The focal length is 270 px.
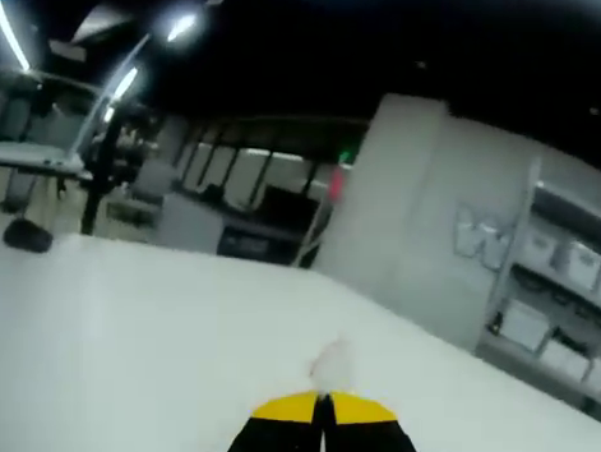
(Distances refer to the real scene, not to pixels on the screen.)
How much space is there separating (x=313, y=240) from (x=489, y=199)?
1738 millimetres

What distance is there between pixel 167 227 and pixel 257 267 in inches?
78.73

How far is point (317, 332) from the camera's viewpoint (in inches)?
16.72

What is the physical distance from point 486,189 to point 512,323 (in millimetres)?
1239

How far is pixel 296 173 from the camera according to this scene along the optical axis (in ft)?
12.75

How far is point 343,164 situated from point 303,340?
10.907 ft

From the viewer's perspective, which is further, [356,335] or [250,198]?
[250,198]

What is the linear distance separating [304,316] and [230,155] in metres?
4.67

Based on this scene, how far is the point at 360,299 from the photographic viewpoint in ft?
2.61

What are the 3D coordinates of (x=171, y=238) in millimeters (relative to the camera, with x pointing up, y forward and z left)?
(-77, 2290, 1180)

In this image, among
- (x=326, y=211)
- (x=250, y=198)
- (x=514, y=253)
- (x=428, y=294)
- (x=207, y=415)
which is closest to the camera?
(x=207, y=415)

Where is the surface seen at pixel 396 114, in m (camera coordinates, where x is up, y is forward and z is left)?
(1.192, 2.532, -0.959)

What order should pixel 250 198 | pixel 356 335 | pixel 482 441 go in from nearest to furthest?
pixel 482 441 → pixel 356 335 → pixel 250 198

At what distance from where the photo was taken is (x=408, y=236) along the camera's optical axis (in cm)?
236.9

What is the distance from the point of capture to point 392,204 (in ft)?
7.75

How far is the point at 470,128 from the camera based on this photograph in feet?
7.36

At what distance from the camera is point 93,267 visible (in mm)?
315

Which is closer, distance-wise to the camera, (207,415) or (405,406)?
(207,415)

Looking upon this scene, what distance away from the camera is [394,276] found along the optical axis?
1.11 metres

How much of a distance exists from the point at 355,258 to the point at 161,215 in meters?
1.93

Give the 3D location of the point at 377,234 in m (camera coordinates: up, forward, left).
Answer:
(-0.066, 2.380, -0.688)

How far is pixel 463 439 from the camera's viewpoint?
0.676 feet

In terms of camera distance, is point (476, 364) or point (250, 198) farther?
point (250, 198)
